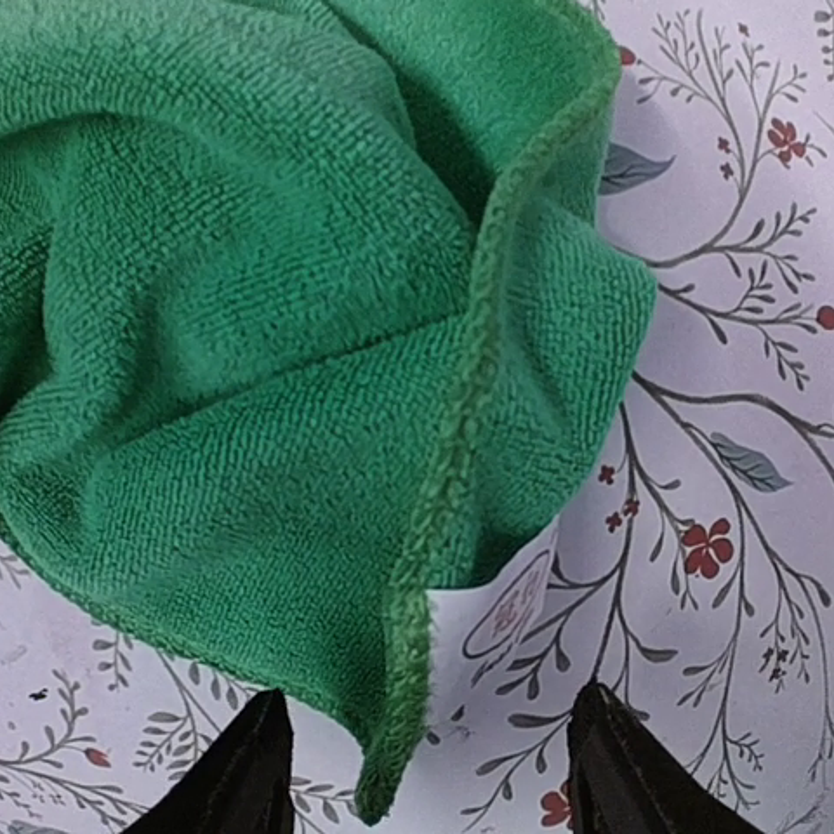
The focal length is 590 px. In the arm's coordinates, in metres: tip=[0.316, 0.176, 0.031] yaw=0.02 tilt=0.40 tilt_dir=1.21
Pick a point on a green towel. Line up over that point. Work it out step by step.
Green towel: pixel (252, 311)
Going straight down, the gripper lands at: (412, 654)
Gap right in the image ≈ -0.025 m
Gap up in the image ≈ 0.069 m
Image right, in the arm's axes = (cos(yaw), sin(yaw)) = (cos(0.02), sin(0.02)) = (1.000, 0.020)
Image up, in the arm's axes = (-sin(yaw), cos(yaw)) = (-0.020, 1.000)
Move = gap right · image right + gap up · image up = -0.025 · (1.000, 0.020) + 0.069 · (-0.020, 1.000) = (-0.026, 0.069) m
New position = tip + move = (0.316, 0.176) + (-0.026, 0.069) = (0.290, 0.245) m
Length of the move = √((-0.026)² + 0.069²) = 0.074 m
Lined up already (within 0.02 m)? 0.074 ≥ 0.02, so no
